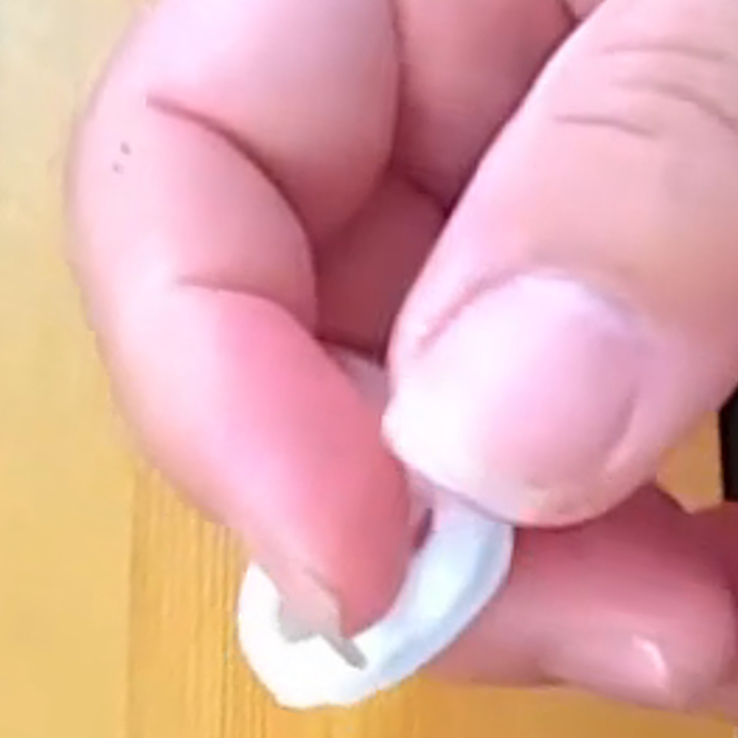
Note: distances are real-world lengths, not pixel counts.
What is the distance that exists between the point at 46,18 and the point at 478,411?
0.428 feet

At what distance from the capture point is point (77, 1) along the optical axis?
217mm

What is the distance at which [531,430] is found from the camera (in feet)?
0.347

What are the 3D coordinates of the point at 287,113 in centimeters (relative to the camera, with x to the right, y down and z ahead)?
(-0.6, -1.9, 11.8)

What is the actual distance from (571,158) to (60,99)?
120 millimetres

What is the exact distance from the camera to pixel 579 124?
0.110 metres

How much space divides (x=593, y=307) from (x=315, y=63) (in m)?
0.028

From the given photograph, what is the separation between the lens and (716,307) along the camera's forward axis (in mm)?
108

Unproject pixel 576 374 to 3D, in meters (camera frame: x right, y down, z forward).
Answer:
(0.014, 0.000, 0.107)

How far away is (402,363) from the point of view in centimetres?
11.0

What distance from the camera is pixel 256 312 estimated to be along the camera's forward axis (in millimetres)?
110

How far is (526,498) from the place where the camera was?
10.5 cm

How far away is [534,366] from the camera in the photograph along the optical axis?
0.107 m

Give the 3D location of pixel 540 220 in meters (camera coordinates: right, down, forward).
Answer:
(0.012, -0.010, 0.109)

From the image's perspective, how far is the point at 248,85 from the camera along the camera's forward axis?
0.384ft

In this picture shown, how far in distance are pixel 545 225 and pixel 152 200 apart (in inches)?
1.09
